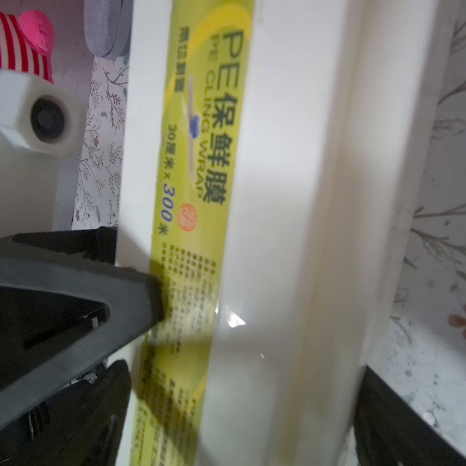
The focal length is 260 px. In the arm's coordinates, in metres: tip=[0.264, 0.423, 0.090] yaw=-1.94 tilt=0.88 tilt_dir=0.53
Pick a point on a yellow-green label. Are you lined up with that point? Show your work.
Yellow-green label: pixel (191, 170)
Going straight down, the gripper lands at: (239, 377)
Offset right in the image: about 0.002 m
Offset up in the image: about 0.066 m
Image right, in the arm's axes = (cos(yaw), sin(yaw)) = (cos(-1.94), sin(-1.94)) = (-0.361, -0.933)
Image up, in the arm's axes = (-sin(yaw), cos(yaw)) = (0.933, -0.361)
Move = offset right * image right + offset up * image up = 0.002 * (-0.361, -0.933) + 0.066 * (0.933, -0.361) = (0.061, -0.026) m
Target = tip + move = (0.264, 0.423) + (0.061, -0.026) = (0.325, 0.397) m
Distance to move = sqrt(0.061^2 + (-0.026)^2) = 0.066 m
Lined up (within 0.02 m)? 0.066 >= 0.02, so no
